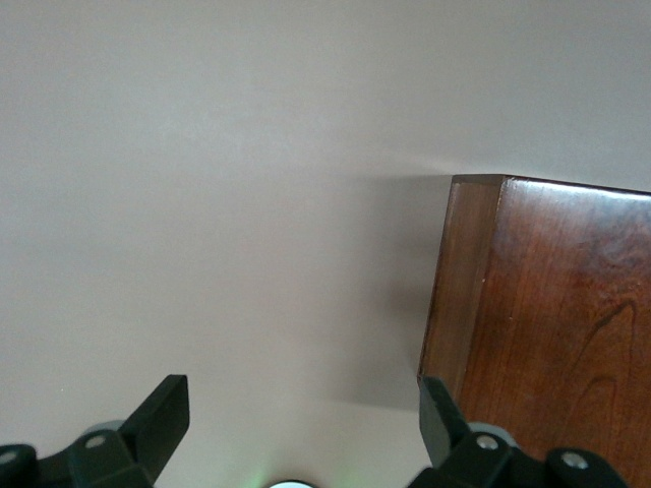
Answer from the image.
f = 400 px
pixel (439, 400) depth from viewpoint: 5.1 inches
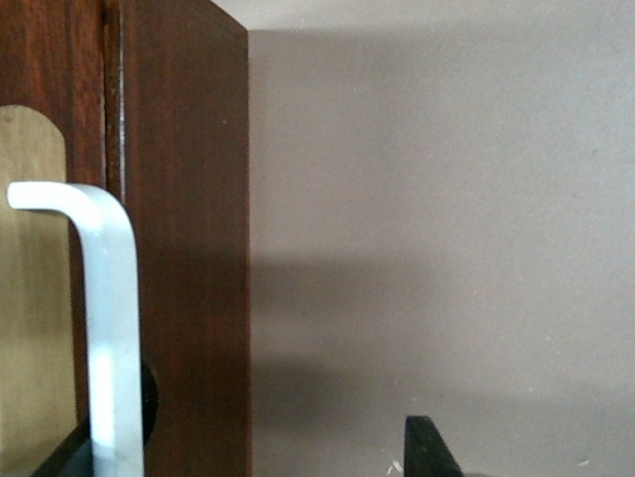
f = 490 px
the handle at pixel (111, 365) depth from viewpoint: 4.8 inches
